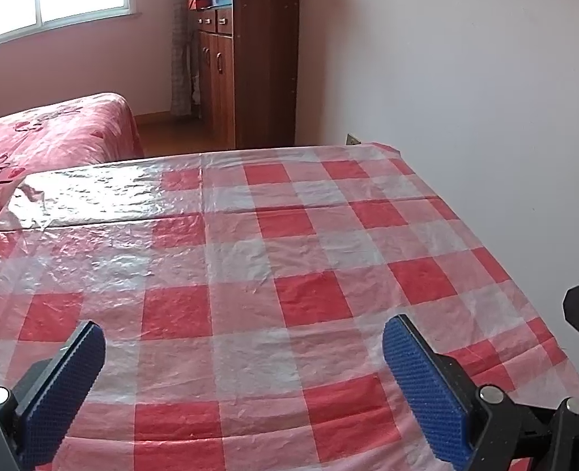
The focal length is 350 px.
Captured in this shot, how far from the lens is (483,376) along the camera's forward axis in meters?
0.230

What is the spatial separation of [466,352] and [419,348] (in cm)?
20.1

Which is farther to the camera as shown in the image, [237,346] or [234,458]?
[237,346]

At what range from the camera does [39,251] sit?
30.2 centimetres

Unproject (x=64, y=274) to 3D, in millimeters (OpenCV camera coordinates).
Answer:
(-213, 39, 282)

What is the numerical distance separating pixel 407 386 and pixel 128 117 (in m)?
1.552

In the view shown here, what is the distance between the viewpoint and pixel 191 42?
205.3 cm

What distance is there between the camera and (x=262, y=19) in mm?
1280

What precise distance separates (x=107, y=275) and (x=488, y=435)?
31.4 centimetres

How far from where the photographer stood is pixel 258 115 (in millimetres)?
1551

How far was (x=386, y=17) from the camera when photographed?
0.863 meters

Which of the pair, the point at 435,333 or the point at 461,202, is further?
the point at 461,202

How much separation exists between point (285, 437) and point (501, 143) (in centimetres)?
73.4

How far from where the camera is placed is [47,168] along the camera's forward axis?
65.2cm

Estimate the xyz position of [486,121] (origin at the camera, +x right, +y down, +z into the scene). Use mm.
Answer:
(457, -250, 669)

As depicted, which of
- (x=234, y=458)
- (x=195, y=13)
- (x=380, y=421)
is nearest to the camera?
(x=234, y=458)

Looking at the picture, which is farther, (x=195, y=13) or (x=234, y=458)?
(x=195, y=13)

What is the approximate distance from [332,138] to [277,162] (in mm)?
931

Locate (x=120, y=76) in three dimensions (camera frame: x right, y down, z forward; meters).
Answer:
(-1.171, -1.135, 2.076)

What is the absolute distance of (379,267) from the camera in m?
0.328

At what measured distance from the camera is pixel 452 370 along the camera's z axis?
0.270 feet

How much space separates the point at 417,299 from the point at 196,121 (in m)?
2.319

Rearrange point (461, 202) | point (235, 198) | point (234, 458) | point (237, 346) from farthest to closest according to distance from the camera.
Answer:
point (461, 202)
point (235, 198)
point (237, 346)
point (234, 458)
